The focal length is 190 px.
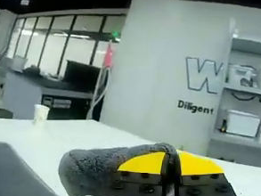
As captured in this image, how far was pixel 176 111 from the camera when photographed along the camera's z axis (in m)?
2.631

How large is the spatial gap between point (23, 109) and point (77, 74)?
66.06 inches

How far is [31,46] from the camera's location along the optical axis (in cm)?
508.6

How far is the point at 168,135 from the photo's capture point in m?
2.664

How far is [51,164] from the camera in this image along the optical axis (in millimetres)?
500

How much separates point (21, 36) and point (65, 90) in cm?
463.4

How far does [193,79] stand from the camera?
2540 mm

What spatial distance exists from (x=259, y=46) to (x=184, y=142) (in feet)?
5.329

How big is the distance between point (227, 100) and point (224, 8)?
1395 millimetres

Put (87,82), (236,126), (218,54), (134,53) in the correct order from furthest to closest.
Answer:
(87,82) → (134,53) → (218,54) → (236,126)

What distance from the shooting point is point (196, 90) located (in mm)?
2518

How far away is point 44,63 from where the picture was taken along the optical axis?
15.383ft

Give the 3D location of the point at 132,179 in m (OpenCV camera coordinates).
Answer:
(0.000, 0.037, 0.081)

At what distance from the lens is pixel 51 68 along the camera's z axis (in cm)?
452.9

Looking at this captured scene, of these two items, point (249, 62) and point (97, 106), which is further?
point (97, 106)

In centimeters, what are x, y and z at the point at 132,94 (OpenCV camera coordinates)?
(2.7, -5.9, 281.8)

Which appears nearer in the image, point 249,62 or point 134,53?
point 249,62
